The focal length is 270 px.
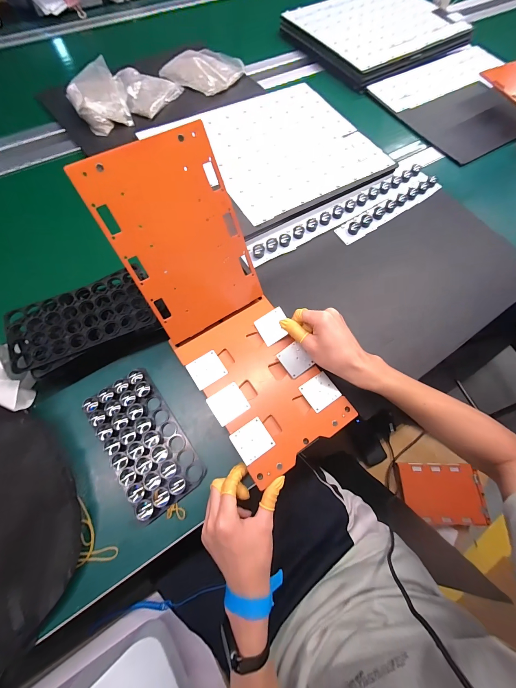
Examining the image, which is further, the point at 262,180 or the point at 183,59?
the point at 183,59

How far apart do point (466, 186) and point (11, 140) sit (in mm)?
1078

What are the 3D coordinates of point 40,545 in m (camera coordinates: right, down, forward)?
(-0.261, 0.241, 0.327)

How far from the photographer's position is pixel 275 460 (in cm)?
36.1

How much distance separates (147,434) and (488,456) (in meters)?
0.448

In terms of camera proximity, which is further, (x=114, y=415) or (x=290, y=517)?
(x=290, y=517)

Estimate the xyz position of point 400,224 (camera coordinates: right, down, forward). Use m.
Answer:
(0.286, -0.240, 0.546)

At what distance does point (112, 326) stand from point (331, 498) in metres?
0.477

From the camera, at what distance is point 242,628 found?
31.2 cm

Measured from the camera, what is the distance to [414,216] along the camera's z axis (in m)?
0.554

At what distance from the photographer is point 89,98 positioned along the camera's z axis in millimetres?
598

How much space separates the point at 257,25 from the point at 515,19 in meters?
1.223

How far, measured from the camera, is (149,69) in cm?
80.7

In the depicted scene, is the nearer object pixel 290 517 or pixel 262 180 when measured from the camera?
pixel 290 517

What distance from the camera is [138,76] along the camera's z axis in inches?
27.03

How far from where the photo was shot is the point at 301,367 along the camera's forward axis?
1.324ft

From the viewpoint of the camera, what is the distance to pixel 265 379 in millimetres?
403

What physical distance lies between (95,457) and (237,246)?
0.364 meters

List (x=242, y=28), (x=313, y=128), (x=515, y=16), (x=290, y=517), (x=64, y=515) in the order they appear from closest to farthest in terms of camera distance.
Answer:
(x=64, y=515) < (x=290, y=517) < (x=313, y=128) < (x=242, y=28) < (x=515, y=16)

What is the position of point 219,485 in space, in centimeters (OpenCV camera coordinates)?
(-5.0, 18.3, 35.3)

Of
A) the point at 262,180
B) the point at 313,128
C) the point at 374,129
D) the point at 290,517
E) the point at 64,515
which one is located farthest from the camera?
the point at 374,129

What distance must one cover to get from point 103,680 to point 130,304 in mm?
497

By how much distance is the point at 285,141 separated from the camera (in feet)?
2.047
